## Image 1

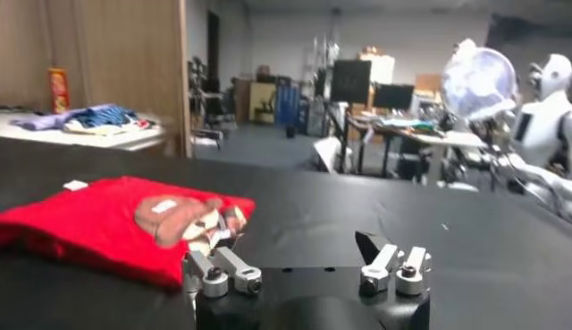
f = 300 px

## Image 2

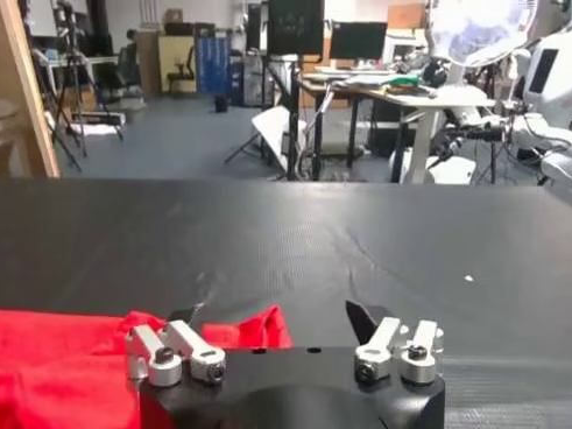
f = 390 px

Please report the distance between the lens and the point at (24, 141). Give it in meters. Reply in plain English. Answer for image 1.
Somewhere near 0.82 m.
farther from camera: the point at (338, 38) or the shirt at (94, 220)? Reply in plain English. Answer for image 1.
My answer is the point at (338, 38).
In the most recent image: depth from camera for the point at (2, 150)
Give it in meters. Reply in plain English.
Approximately 1.05 m.
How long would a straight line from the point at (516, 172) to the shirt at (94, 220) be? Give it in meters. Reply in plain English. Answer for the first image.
The distance is about 1.65 m.
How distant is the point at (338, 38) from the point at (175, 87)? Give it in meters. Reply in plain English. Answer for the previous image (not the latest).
Roughly 6.04 m in a straight line.
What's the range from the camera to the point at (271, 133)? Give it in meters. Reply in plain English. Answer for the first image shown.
Estimated at 6.25 m.
